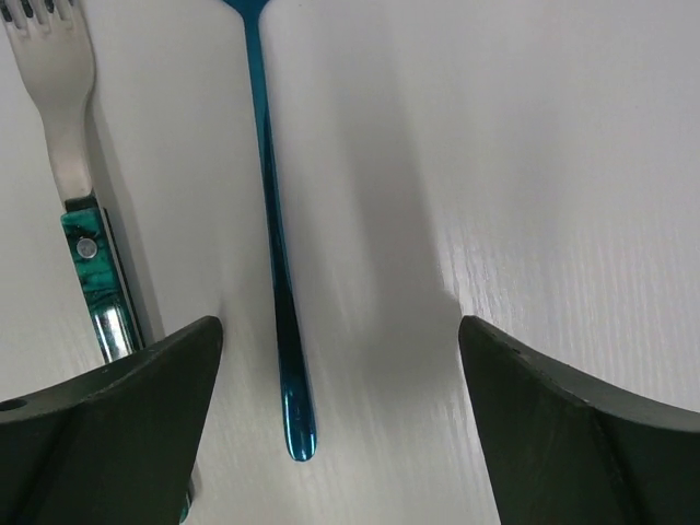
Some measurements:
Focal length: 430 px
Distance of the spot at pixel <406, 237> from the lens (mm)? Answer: 151mm
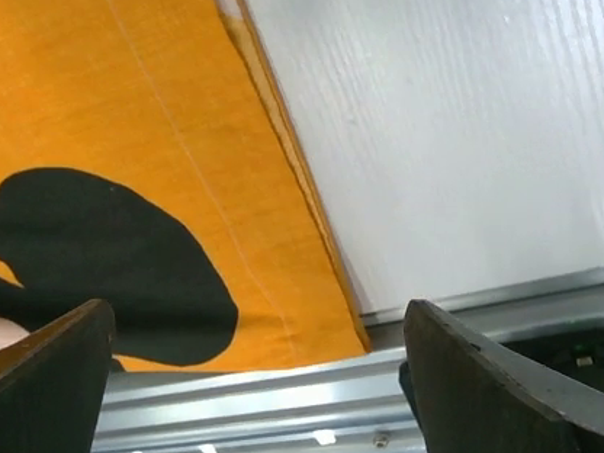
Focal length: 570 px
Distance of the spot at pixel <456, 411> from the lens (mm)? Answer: 111mm
